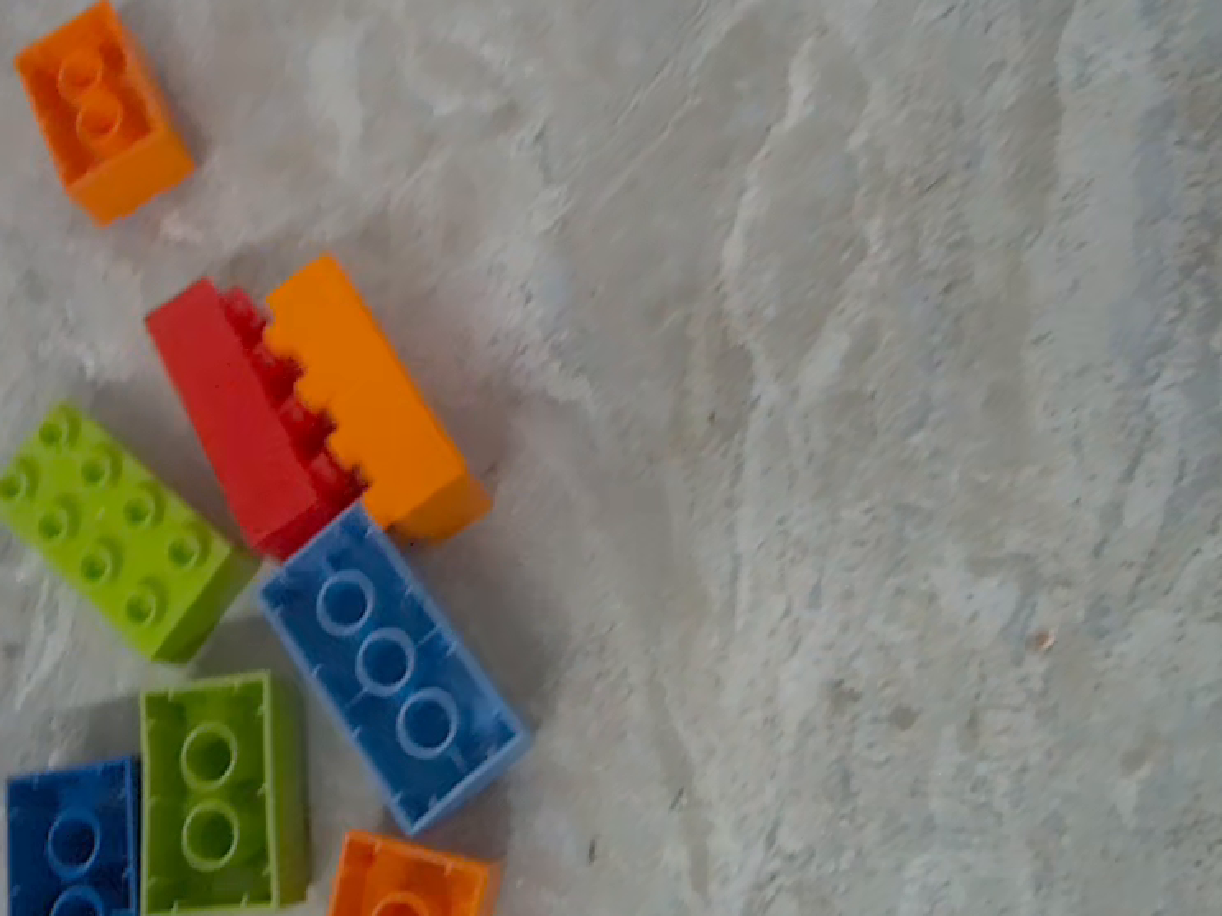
Imagine a barrier running down the right edge of the frame. Which would be nearer to it sideways, the orange brick at 86,76 or the blue brick at 436,734?
Answer: The blue brick
After a horizontal flip of the image, would the orange brick at 86,76 sit on the right side of the blue brick at 436,734?
Answer: Yes
For someone facing the lens head-on, which arm, left or right, could reach the studs-up lime brick at 86,507 without crossing their body?
Answer: Right
